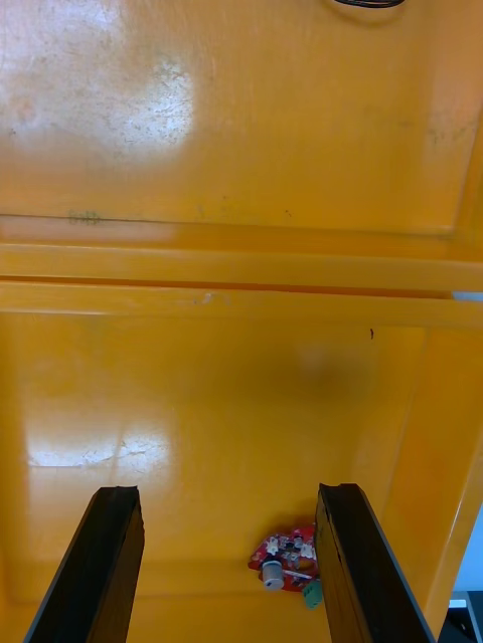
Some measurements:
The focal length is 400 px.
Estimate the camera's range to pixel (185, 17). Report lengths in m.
Pixel (185, 17) sits about 0.20 m away.
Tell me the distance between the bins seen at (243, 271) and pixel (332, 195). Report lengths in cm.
Somewhere around 9 cm.
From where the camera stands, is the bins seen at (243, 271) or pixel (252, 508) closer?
The bins seen at (243, 271) is in front.
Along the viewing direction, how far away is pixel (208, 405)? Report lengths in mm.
Estimated at 275 mm.
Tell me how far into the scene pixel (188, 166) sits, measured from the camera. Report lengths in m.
Depth: 0.23 m.
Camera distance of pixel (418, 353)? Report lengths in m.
That's 0.28 m.
